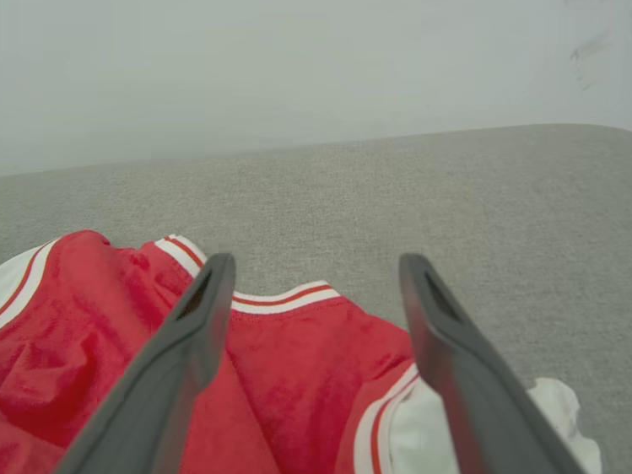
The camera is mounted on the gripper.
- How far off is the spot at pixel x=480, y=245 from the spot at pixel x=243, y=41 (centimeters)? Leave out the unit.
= 41.9
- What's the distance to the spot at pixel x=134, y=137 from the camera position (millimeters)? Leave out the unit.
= 605
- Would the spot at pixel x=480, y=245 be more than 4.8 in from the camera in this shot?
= Yes
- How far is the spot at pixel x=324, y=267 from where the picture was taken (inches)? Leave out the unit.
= 10.3
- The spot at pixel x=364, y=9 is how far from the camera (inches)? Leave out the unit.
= 20.1
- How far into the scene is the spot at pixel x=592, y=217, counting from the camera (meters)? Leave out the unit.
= 0.286
